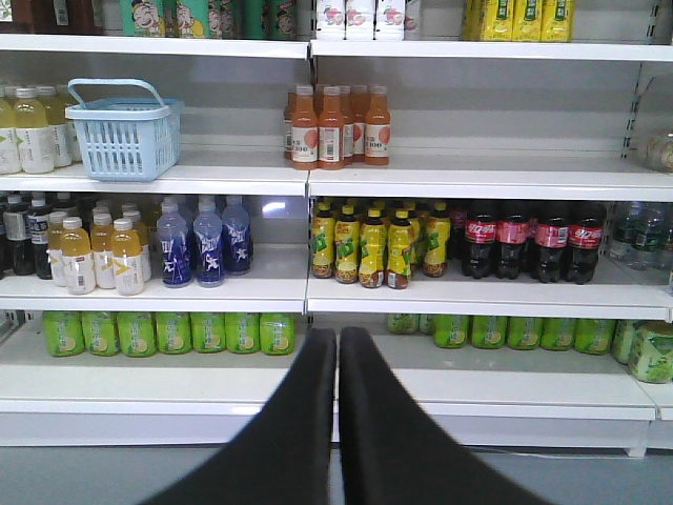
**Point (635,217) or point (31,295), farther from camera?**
Point (635,217) is farther.

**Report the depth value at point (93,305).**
Close to 1.26 m.

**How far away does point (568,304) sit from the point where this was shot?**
1.29 m.

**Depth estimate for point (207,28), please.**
1.11 m.

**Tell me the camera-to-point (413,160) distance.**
Estimated at 1.41 m.

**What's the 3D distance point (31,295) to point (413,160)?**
About 1.01 m apart.

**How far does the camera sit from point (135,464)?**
About 1.28 m from the camera.

